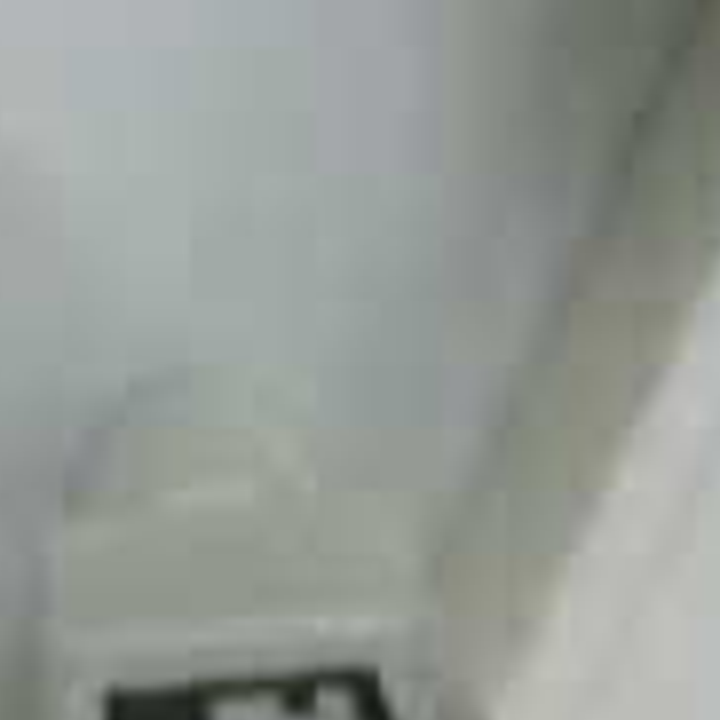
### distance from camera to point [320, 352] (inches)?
About 5.6 inches.

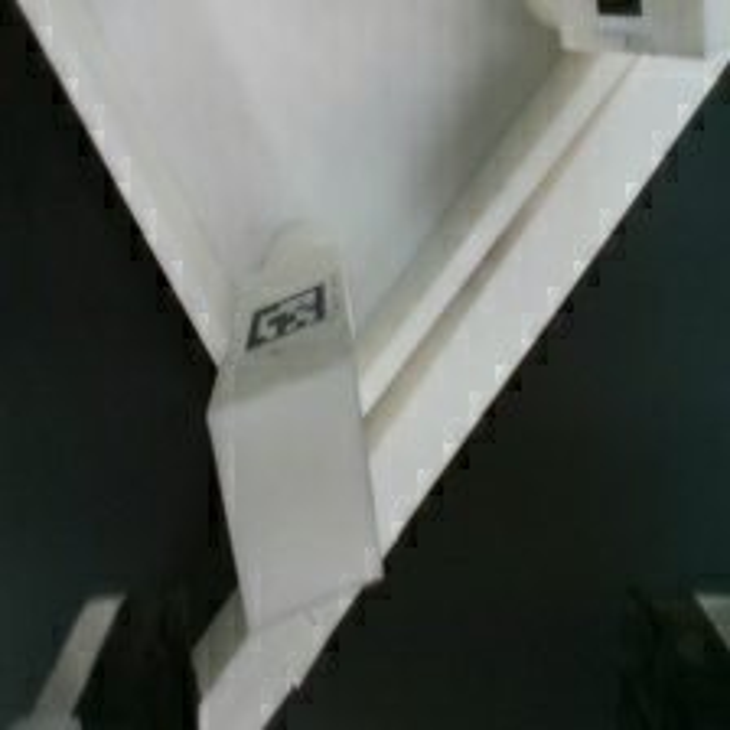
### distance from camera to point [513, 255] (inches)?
About 6.7 inches.

